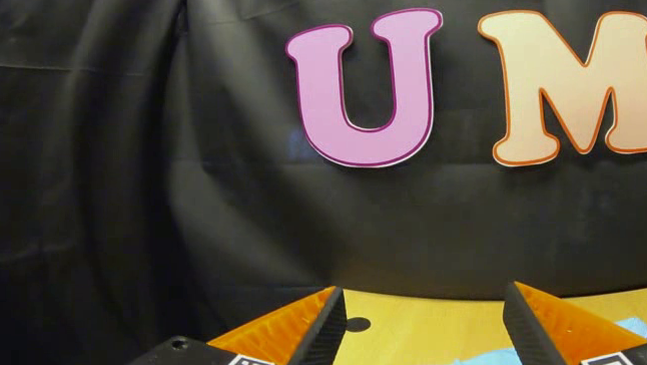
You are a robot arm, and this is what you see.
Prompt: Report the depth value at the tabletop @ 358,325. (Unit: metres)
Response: 0.532 m

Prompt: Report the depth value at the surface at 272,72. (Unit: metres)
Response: 0.644 m

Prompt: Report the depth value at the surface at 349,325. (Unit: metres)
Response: 0.537 m

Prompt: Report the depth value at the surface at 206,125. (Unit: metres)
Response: 0.755 m

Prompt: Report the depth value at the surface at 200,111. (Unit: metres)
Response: 0.765 m

